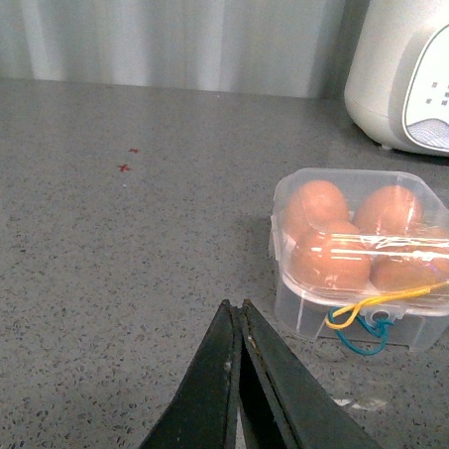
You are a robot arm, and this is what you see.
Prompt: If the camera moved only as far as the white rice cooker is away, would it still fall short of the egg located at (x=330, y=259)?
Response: no

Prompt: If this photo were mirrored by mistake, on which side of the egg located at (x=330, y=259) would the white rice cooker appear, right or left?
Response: left

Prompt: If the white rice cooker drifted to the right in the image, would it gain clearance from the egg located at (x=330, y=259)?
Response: yes

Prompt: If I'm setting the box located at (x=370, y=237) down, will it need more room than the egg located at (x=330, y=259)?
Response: yes

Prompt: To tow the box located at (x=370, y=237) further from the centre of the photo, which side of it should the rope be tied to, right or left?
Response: right

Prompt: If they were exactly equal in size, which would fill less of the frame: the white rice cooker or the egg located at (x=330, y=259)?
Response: the white rice cooker

